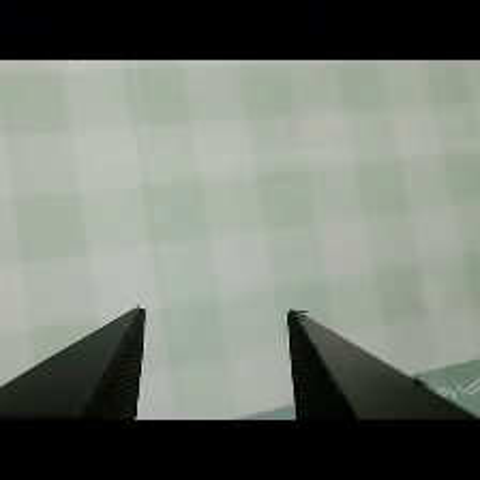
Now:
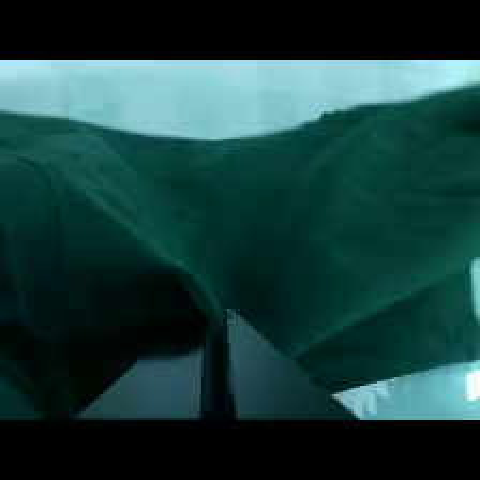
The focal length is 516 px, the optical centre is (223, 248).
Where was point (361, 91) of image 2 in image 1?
out of view
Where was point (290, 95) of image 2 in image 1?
[405, 261]
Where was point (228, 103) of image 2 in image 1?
[335, 291]
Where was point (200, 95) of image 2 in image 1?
[304, 291]
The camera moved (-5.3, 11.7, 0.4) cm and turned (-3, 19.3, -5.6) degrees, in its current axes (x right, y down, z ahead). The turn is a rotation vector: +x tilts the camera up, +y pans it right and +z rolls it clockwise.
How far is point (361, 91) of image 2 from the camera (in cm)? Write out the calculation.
In image 1: out of view, so can't triangulate
Depth by eye: about 46.3 cm
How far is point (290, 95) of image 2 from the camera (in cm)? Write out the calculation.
In image 1: (405, 261)
Lens distortion: small
Without the rotation = (405, 261) rotated by (3, -19.3, 5.6) degrees = (224, 242)
Shift in y = 242 - 95 = 147 px
Pixels from centre = 242 - 248 = -6 px
Depth = (focal length * move down - pixels from centre * move ahead) / shift = (516 * 11.7 - (-6) * 0.4) / 147 = (6037.2 - (-2.4)) / 147 = 6039.6 / 147 = 41.1 cm
